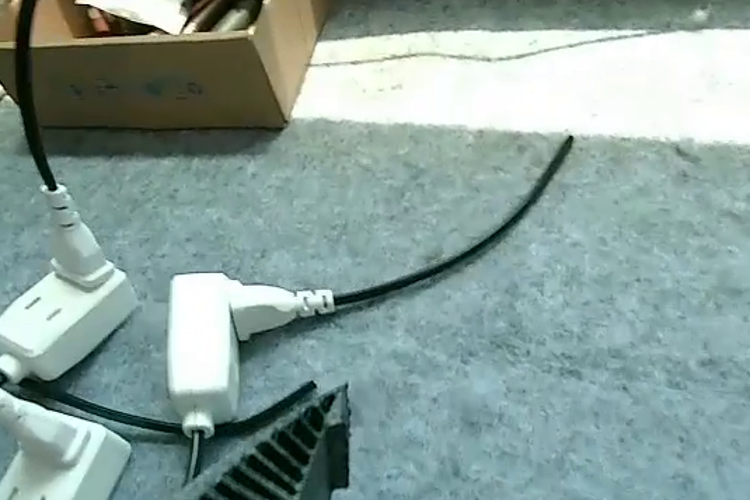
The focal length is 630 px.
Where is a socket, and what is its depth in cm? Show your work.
Pixel: (58, 321)
Edges: (33, 286), (88, 353)
Span in the image = sqrt((88 - 33)^2 + (353 - 286)^2) = 87 px
Physical span: about 3.3 cm
Depth = focal length * physical span / span in the image = 630 * 3.3 / 87 = 23.9 cm
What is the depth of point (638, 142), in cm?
26.1
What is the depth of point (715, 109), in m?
0.263
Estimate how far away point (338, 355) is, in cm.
23.2
